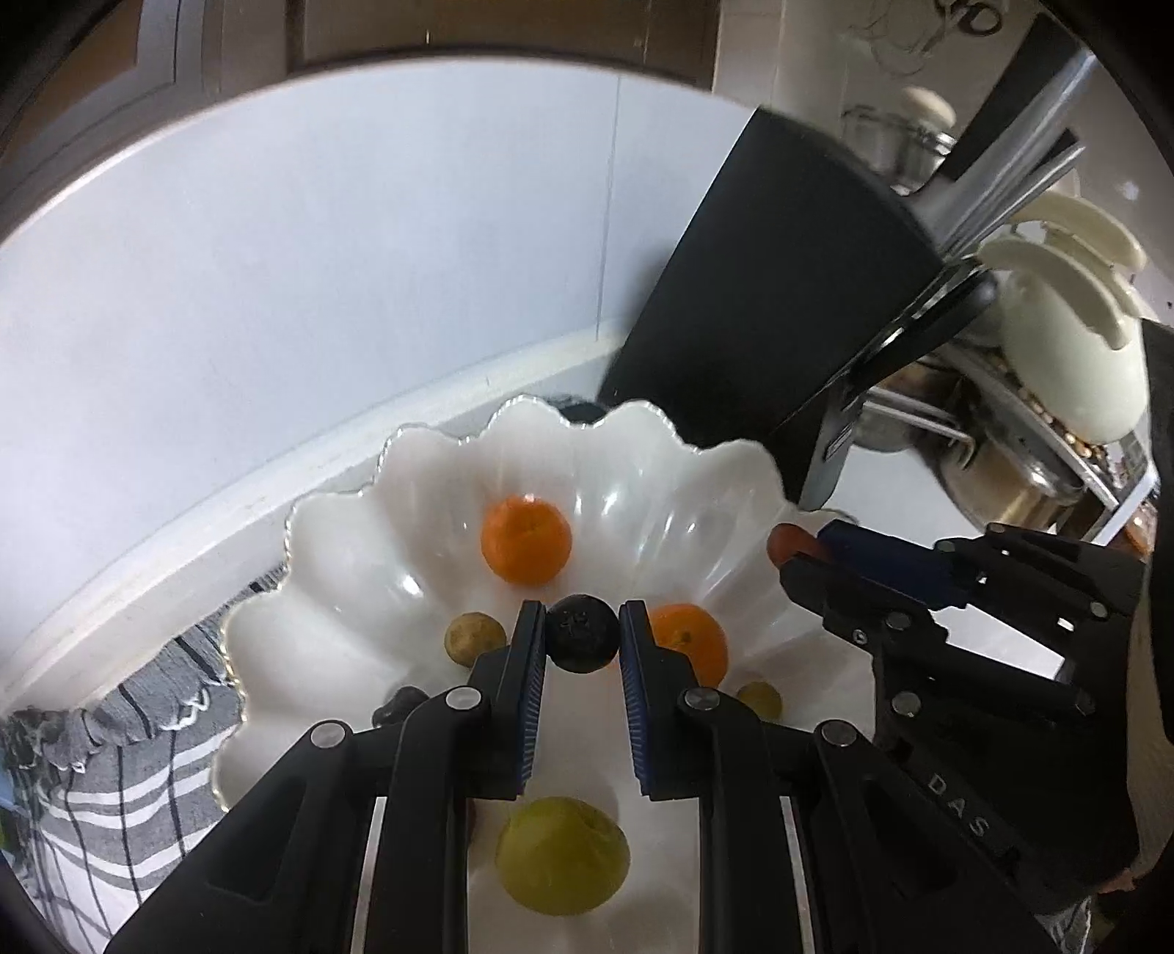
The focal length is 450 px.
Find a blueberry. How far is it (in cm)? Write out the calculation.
Location: (583, 632)
Opposite edges: (582, 594), (582, 674)
Size in the image = 674 - 594 = 80 px
Actual size ≈ 2.2 cm
Depth = focal length × actual size / size in the image = 450 × 2.2 / 80 = 12.4 cm
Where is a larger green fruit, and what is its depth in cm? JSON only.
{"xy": [561, 855], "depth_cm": 11.1}
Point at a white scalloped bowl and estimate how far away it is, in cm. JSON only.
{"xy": [330, 580], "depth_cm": 18.0}
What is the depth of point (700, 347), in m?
0.229
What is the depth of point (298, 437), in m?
0.213
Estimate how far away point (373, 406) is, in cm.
23.8
